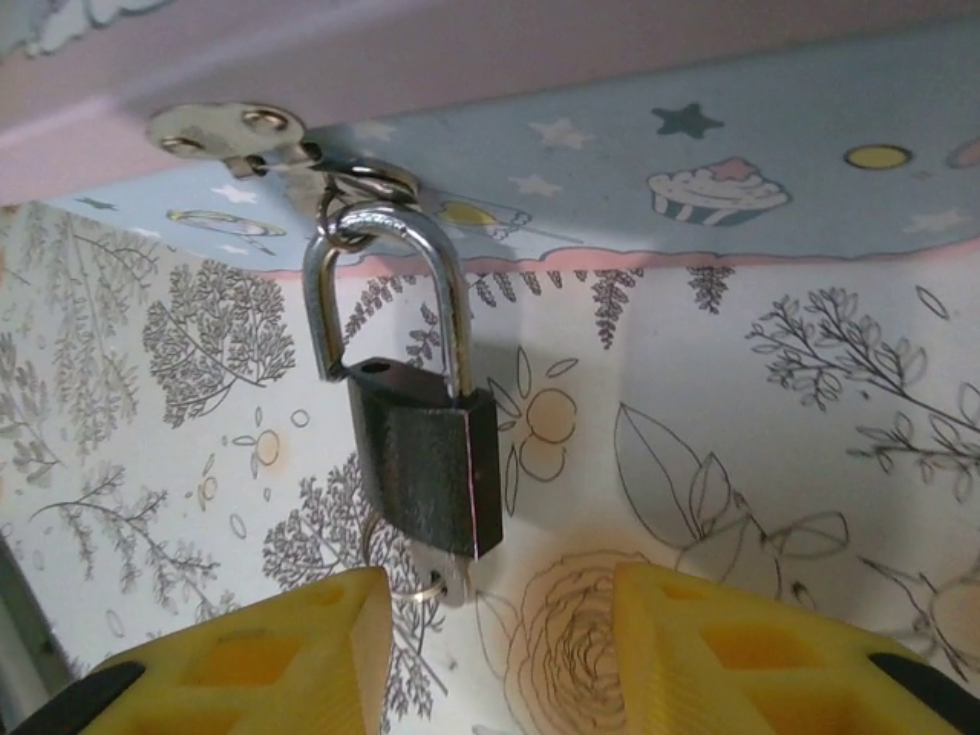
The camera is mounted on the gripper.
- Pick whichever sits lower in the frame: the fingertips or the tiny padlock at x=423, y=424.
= the fingertips
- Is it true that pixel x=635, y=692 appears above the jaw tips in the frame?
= no
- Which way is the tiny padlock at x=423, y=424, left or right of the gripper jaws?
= left
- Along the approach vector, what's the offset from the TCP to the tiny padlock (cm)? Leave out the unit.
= 1
